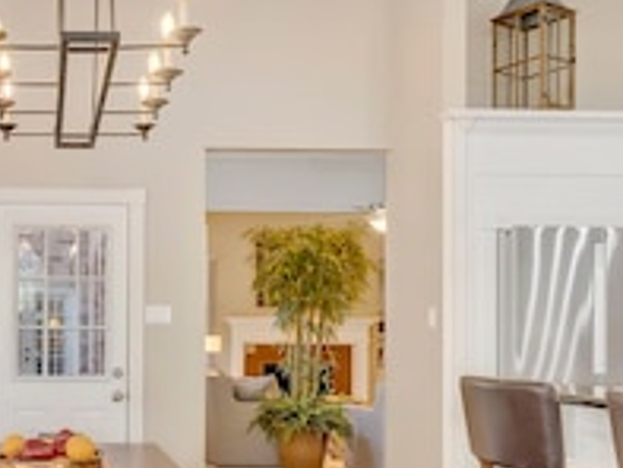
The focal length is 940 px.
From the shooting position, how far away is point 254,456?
8.37 metres

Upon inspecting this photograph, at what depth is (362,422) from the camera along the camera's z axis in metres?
8.07

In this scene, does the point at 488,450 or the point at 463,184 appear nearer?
the point at 488,450

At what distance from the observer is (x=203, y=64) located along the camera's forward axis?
5.67 metres

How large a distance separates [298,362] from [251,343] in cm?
417

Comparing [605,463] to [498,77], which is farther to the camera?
[498,77]

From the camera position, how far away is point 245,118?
5.70 m

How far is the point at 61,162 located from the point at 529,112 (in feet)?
8.07

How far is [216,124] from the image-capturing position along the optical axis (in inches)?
223

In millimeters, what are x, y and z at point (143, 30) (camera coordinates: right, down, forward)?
(-991, -1176, 5602)

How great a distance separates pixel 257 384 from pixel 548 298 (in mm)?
3962

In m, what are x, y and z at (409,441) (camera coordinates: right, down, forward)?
(0.52, 1.18, 5.50)

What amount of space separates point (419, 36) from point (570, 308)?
1.65 m

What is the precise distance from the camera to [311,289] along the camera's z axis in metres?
8.49

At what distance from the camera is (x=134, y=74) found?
222 inches

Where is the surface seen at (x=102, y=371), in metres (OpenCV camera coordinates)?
(-1.20, 0.79, 5.33)

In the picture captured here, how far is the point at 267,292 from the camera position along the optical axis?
345 inches

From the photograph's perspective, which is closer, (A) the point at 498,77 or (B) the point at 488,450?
(B) the point at 488,450

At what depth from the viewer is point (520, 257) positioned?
5153mm

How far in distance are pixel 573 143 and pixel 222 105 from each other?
1.84 meters

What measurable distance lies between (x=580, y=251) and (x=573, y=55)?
1170mm
